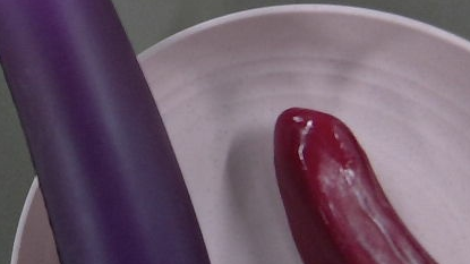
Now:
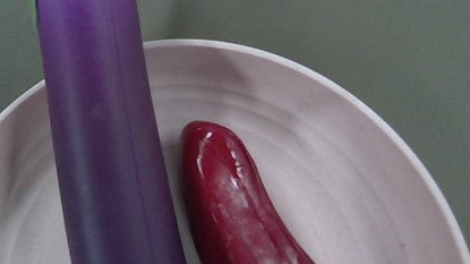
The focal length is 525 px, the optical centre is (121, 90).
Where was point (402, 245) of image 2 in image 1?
out of view
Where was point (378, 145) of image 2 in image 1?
out of view
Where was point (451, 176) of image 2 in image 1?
out of view
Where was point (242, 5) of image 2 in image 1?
out of view
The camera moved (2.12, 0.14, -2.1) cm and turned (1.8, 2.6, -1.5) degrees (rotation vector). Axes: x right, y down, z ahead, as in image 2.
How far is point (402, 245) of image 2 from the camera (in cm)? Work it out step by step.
In image 1: out of view, so can't triangulate
Depth ≈ 19.1 cm
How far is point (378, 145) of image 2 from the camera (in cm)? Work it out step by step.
In image 1: out of view, so can't triangulate
Depth ≈ 18.8 cm
